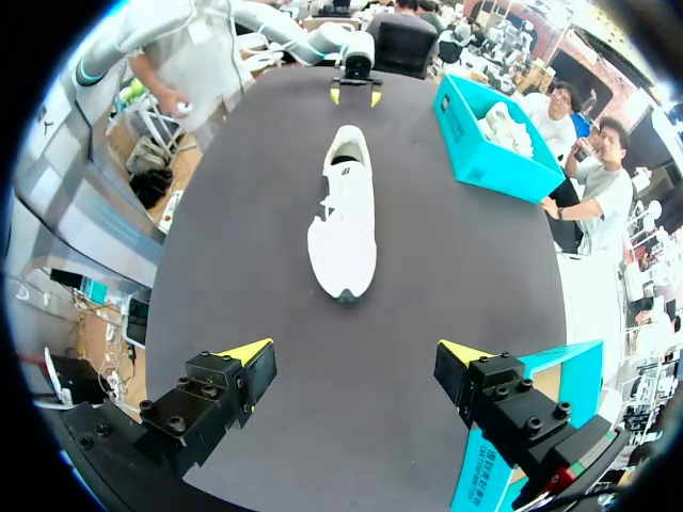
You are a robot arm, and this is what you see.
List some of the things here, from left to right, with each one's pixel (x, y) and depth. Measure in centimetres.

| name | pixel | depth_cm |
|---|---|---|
| white shoe | [340, 239] | 31.9 |
| turquoise box | [477, 161] | 40.0 |

